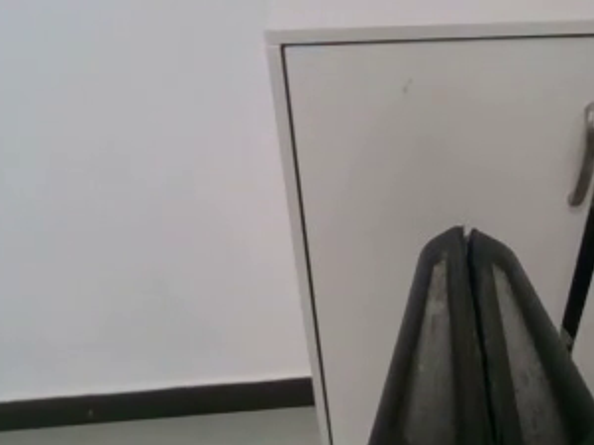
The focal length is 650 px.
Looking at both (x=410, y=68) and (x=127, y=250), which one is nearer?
(x=410, y=68)

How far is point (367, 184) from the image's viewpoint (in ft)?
1.758

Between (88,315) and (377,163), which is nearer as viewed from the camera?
(377,163)

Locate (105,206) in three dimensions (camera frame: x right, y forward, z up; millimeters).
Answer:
(-252, 937, 18)

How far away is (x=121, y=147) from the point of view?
0.879 m

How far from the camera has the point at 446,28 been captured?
45.5 centimetres

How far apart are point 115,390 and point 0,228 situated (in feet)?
1.193

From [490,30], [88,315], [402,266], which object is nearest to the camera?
[490,30]

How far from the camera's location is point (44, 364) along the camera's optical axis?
3.703 feet

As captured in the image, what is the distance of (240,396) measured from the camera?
46.05 inches

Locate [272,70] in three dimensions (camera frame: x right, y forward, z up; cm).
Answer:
(-1.5, 47.0, 10.5)

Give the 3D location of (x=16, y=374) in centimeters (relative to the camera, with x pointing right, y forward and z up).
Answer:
(-45.6, 114.5, -25.6)

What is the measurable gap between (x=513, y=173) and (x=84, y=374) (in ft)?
2.850

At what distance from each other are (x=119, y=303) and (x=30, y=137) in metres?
0.289

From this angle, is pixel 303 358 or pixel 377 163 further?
pixel 303 358

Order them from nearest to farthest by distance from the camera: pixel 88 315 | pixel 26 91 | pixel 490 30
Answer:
pixel 490 30 → pixel 26 91 → pixel 88 315

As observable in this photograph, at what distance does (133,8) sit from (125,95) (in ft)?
0.353

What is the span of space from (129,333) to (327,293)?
56.7cm

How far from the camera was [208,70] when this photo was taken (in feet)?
2.665

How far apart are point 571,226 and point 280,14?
1.037ft

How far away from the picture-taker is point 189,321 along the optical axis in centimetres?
106.9

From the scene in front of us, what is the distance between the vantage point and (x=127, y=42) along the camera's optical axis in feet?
2.623

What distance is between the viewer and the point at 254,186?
912 mm
